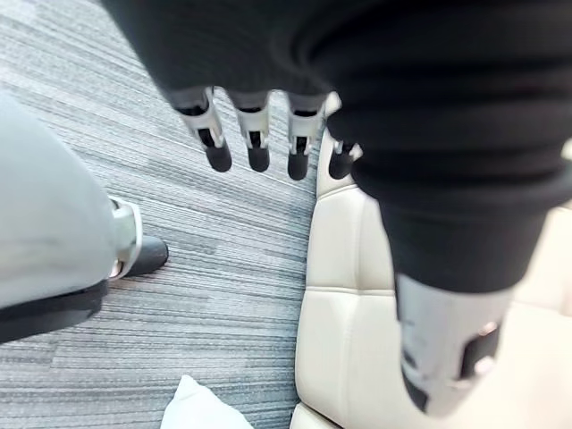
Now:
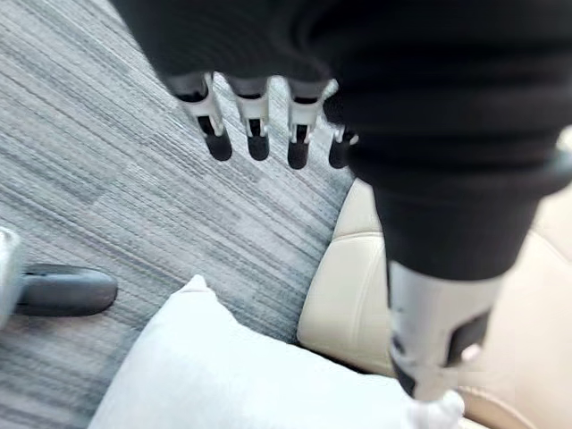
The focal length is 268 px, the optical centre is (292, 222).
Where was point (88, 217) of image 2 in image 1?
[55, 375]
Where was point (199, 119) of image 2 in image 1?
on the gripper
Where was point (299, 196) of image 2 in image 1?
[262, 243]
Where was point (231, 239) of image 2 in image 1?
[206, 323]
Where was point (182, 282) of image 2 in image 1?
[172, 389]
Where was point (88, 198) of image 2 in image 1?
[46, 358]
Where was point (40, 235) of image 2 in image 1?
[17, 415]
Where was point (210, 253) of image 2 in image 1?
[189, 347]
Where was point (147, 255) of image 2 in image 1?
[128, 381]
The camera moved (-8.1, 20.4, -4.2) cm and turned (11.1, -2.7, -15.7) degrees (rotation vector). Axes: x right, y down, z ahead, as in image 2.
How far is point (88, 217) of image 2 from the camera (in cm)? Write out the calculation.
Match in image 1: (55, 375)
Lens distortion: small
Corrected for the turn = (55, 375) rotated by (-11.1, 2.7, 15.7) degrees = (11, 365)
Disparity in y = 365 - 217 = 148 px
Pixels from centre = 365 - 222 = 143 px
Depth = (focal length * move down - pixels from centre * move ahead) / disparity = (268 * 20.4 - 143 * (-4.2)) / 148 = (5467.2 - (-600.6)) / 148 = 6067.8 / 148 = 41.0 cm
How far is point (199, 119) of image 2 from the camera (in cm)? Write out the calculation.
Match in image 1: it moves with the camera, so can't triangulate
Estimated depth ~ 14.6 cm
